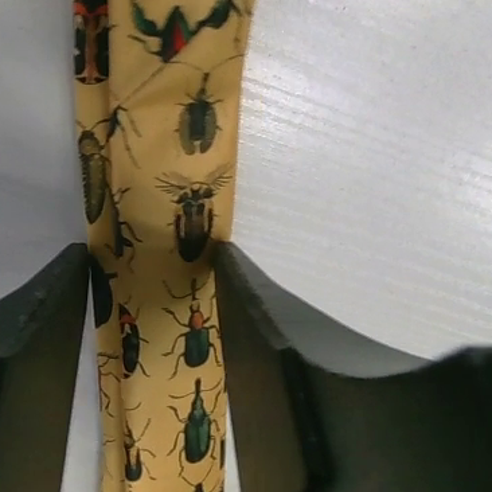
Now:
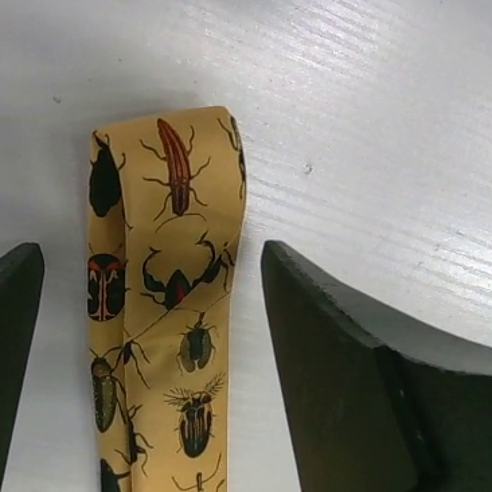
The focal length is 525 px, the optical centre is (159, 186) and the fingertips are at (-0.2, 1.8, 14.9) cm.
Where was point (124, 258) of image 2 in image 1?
out of view
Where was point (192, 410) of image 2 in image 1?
[190, 204]
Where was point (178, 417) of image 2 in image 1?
[172, 209]
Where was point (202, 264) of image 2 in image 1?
out of view
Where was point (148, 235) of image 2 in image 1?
out of view
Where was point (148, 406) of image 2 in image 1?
[137, 191]
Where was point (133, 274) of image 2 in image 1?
[118, 3]
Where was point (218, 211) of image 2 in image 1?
out of view
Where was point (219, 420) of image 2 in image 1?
[222, 221]
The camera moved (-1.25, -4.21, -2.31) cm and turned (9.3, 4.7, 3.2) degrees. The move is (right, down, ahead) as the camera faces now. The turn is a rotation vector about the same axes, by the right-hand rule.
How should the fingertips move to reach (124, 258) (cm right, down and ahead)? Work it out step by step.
Same point in image 1: out of view, so can't triangulate
Depth by eye ≈ 14.6 cm
Right of the camera = (x − centre x) × depth ÷ focal length = (124 − 159) × 14.6 ÷ 525 = -1.0 cm
Down from the camera = (y − centre y) × depth ÷ focal length = (258 − 186) × 14.6 ÷ 525 = 2.0 cm
Offset = (right, down, depth) − fingertips = (-1.0, 2.0, 14.6) − (-0.2, 1.8, 14.9) = (-0.8, 0.2, -0.3) cm
Would closing now pinch that exact spot? yes
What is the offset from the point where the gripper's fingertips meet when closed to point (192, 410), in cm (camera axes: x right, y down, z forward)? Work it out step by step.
Same point in image 1: (190, 204)
Lens distortion: small
Without the rotation = (190, 204) rotated by (-9.3, -4.7, -3.2) degrees = (150, 290)
Shift in y = 290 − 410 = -120 px
Pixels from centre = 290 − 186 = 104 px
Depth = (focal length × move down − pixels from centre × move ahead) ÷ shift = (525 × (-4.21) − 104 × (-2.31)) ÷ (-120) = (-2210.25 − (-240.24)) ÷ (-120) = -1970.01 ÷ (-120) = 16.4 cm
Right of the camera = (x − centre x) × depth ÷ focal length = (192 − 159) × 16.4 ÷ 525 = 1.0 cm
Down from the camera = (y − centre y) × depth ÷ focal length = (410 − 186) × 16.4 ÷ 525 = 7.0 cm
Offset = (right, down, depth) − fingertips = (1.0, 7.0, 16.4) − (-0.2, 1.8, 14.9) = (1.2, 5.2, 1.5) cm
Would closing now pinch that exact spot? no
